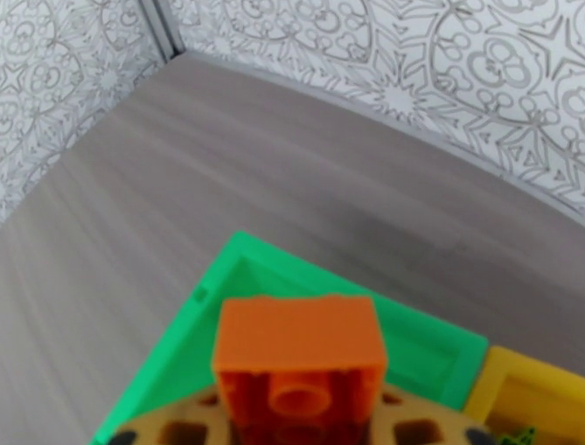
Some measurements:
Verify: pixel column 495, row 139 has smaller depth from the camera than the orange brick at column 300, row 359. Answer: no
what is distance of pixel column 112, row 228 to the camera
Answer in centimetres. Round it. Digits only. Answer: 29
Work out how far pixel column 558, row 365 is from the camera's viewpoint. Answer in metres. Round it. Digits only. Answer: 0.17
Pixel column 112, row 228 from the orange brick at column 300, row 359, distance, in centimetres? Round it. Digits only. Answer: 28
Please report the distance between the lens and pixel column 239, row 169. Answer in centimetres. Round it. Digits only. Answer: 30
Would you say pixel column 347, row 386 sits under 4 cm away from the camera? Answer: no
